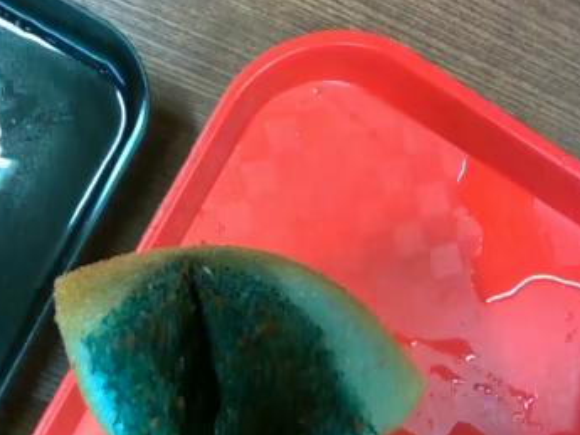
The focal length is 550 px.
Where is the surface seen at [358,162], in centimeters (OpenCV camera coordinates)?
(2.5, -2.1, 21.1)

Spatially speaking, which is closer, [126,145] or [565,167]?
[126,145]

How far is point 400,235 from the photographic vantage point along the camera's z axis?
21.6 centimetres

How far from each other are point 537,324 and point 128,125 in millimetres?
178

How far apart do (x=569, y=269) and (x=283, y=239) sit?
4.62 inches

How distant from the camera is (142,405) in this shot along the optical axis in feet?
0.204

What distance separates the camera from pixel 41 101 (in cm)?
18.2

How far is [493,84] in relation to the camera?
0.223 m

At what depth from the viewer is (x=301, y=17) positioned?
8.05 inches

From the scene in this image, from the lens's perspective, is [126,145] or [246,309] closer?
[246,309]

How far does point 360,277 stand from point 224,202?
0.197ft

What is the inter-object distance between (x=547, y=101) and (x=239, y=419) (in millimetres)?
206

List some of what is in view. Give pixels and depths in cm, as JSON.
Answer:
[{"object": "green sponge", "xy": [232, 358], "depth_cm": 6.7}]

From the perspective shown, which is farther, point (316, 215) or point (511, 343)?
point (511, 343)

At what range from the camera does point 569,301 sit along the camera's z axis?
0.766ft

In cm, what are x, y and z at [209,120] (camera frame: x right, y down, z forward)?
(-2.7, -3.3, 18.4)

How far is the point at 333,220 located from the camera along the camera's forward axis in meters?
0.210

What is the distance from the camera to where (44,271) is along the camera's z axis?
7.31 inches
